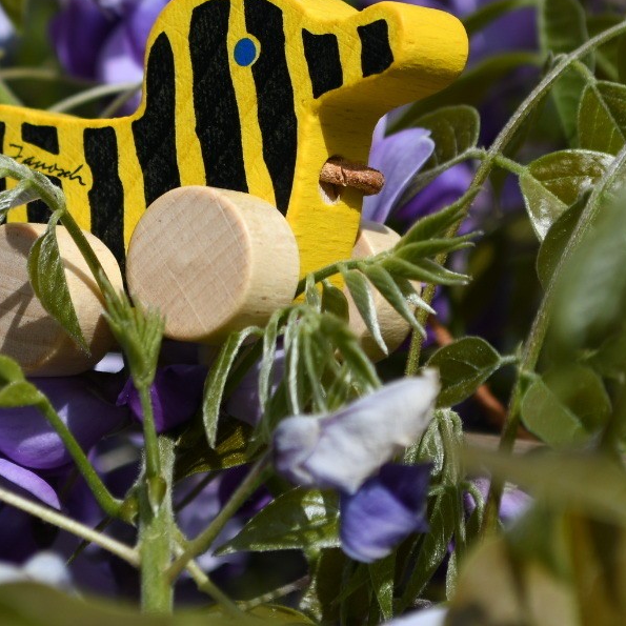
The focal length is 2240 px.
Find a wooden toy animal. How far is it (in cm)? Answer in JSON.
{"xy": [217, 163], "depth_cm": 24.1}
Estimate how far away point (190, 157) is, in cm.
24.2
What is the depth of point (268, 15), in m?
0.235
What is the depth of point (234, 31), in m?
0.238
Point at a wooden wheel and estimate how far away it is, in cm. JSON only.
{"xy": [211, 262], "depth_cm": 22.6}
